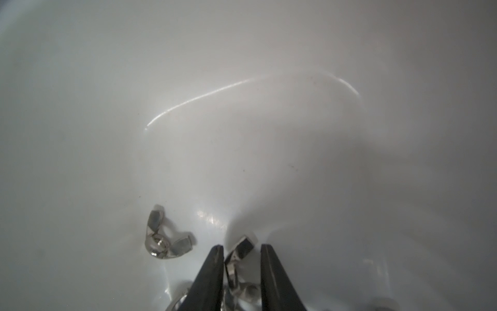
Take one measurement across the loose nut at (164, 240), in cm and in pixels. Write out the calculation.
Real size ~ 2.9 cm
Endpoints: (147, 224), (181, 255)
Size in the image = sqrt((181 - 147)**2 + (255 - 224)**2) = 46 px
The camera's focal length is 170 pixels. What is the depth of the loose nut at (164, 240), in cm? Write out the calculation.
Depth = focal length * real size / size in the image = 170 * 2.9 / 46 = 10.7 cm
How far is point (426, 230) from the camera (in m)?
0.081
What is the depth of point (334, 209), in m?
0.090
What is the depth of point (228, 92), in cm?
9.9
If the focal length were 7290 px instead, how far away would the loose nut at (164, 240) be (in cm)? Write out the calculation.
Depth = focal length * real size / size in the image = 7290 * 2.9 / 46 = 459.6 cm
